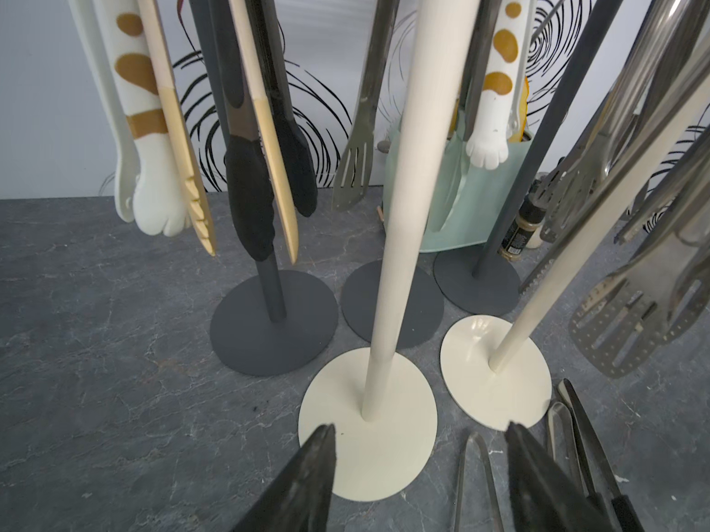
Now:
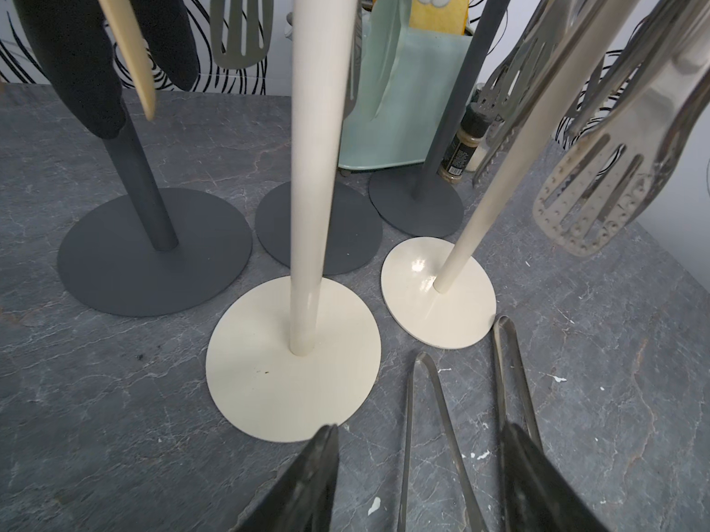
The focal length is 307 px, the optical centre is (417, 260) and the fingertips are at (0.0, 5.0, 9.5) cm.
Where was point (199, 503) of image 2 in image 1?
out of view
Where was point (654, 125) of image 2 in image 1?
[665, 281]
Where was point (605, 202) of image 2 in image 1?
[630, 334]
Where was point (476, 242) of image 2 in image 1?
[532, 326]
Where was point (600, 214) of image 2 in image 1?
[624, 343]
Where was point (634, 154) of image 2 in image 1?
[650, 300]
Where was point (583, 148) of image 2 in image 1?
[608, 285]
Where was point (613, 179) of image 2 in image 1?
[634, 317]
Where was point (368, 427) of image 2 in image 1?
[422, 499]
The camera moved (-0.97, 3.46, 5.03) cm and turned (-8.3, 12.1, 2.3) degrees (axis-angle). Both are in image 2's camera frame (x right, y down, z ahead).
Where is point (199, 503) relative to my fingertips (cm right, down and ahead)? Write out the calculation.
Same point in image 1: out of view, so can't triangulate
Depth by eye ≈ 19.6 cm
Right of the camera ≈ -14.0 cm
Down from the camera ≈ 14.5 cm
From the fingertips = (right, down, depth) - fingertips = (-14.0, 14.5, 19.6) - (0.0, 5.0, 9.5) = (-14.0, 9.5, 10.1) cm
Would closing now pinch that exact spot? no
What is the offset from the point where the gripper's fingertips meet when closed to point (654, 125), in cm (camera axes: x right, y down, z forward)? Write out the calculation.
Same point in image 1: (665, 281)
Lens distortion: small, but non-square pixels can throw off triangulation
Depth by eye ≈ 13.0 cm
Right of the camera ≈ 10.1 cm
Down from the camera ≈ -5.4 cm
From the fingertips = (right, down, depth) - fingertips = (10.1, -5.4, 13.0) - (0.0, 5.0, 9.5) = (10.1, -10.4, 3.5) cm
Would closing now pinch that exact spot? no
